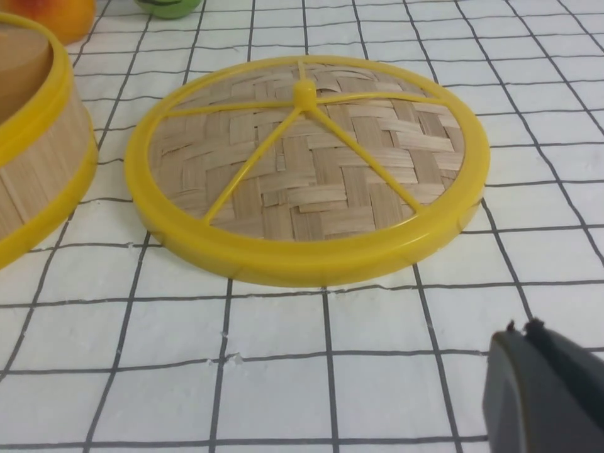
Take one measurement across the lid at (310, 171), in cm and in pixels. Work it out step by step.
Physical size ≈ 21.1 cm
Opposite edges: (124, 171), (488, 171)
Size in the image = 488 − 124 = 364 px
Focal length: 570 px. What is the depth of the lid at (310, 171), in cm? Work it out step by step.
Depth = focal length × physical size / size in the image = 570 × 21.1 / 364 = 33.0 cm
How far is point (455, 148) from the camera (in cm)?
33.5
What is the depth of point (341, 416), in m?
0.237
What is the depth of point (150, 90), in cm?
44.9
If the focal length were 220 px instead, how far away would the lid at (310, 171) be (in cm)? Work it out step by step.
Depth = focal length × physical size / size in the image = 220 × 21.1 / 364 = 12.8 cm
